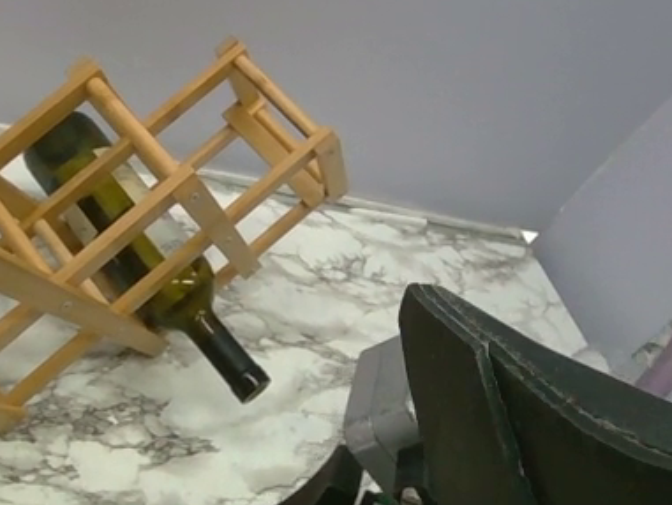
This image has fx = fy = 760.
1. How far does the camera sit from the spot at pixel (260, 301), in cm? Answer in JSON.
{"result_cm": 77.9}
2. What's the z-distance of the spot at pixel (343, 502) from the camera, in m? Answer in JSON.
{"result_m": 0.254}
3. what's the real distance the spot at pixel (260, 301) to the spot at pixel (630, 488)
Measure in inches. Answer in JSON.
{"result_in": 28.0}
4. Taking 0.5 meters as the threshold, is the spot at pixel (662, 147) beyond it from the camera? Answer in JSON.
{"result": true}
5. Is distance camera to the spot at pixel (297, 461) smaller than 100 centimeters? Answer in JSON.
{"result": true}
